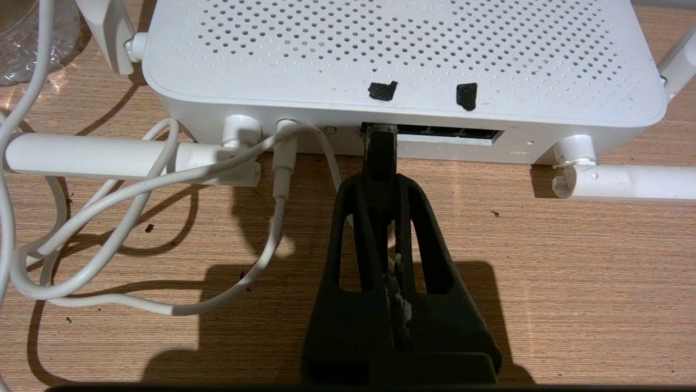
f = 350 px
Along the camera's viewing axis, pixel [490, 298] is 14.2 centimeters out.
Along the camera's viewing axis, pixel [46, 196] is 13.9 centimeters out.
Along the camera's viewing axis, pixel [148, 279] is 13.2 centimeters out.
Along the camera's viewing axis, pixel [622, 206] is 16.3 centimeters out.
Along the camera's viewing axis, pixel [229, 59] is 12.8 centimeters out.
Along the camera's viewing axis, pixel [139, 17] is 17.8 centimeters out.
